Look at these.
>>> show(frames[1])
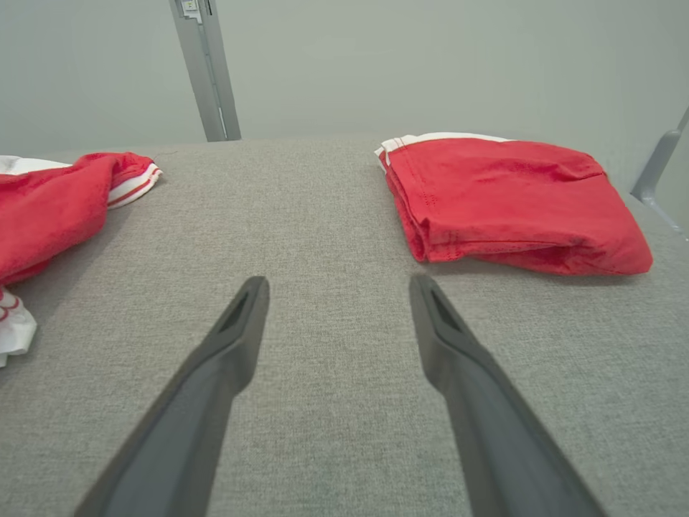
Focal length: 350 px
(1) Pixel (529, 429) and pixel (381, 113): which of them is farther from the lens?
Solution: Pixel (381, 113) lies farther out.
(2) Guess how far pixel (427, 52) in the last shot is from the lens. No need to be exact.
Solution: It's about 25 in away.
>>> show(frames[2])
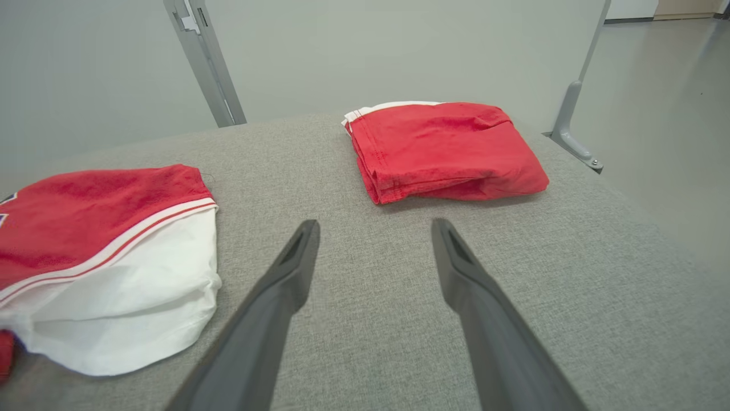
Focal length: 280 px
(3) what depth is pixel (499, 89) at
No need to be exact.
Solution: 31 in from the camera.
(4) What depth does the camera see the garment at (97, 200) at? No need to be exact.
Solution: It's about 9 in away.
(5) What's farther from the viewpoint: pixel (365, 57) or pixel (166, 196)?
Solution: That would be pixel (365, 57).
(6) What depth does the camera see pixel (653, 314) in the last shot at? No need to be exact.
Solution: It's 7 in away.
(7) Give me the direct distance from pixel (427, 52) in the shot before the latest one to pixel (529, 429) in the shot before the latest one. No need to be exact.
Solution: roughly 28 in
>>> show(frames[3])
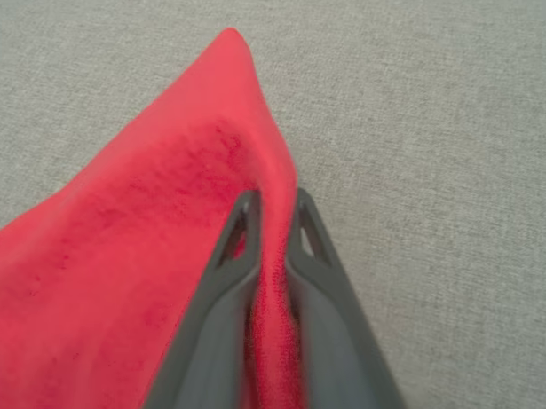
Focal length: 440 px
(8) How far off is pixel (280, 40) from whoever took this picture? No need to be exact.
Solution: That's 10 in.
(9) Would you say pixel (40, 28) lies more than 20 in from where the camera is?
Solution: No.
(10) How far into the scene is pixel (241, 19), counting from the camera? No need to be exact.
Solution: Pixel (241, 19) sits about 10 in away.
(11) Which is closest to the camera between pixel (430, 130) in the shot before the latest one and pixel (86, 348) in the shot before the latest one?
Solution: Closer: pixel (86, 348) in the shot before the latest one
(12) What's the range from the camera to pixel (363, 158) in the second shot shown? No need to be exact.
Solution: It's 11 in away.
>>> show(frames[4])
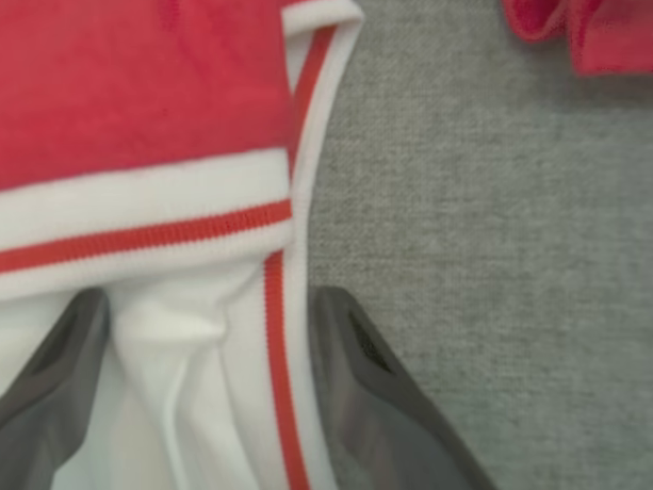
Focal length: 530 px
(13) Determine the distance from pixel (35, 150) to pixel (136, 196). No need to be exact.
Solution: Around 1 in.
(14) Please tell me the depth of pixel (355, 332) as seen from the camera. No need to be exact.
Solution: It's roughly 3 in from the lens.
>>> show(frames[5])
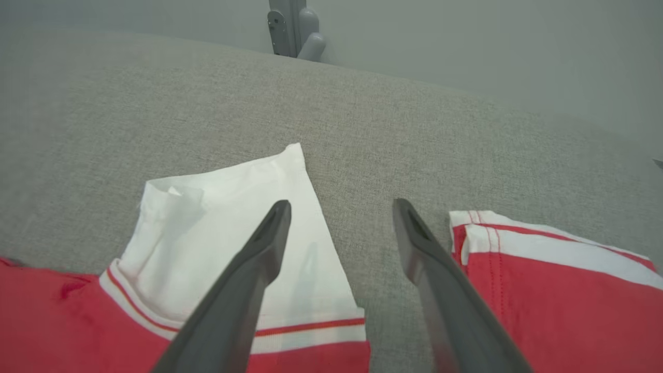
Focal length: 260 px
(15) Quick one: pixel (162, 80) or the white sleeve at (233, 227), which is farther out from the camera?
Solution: The more distant is pixel (162, 80).
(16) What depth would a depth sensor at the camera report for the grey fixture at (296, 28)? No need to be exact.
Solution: The depth is 19 in.
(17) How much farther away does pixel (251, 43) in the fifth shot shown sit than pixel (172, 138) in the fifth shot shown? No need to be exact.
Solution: 13 in.
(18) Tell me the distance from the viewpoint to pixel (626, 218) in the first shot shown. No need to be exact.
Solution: It's roughly 10 in from the lens.
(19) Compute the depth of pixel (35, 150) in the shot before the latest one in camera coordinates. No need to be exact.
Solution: 4 in.
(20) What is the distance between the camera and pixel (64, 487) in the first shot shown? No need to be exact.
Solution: Looks like 6 in.
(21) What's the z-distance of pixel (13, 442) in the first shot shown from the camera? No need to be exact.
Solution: That's 6 in.
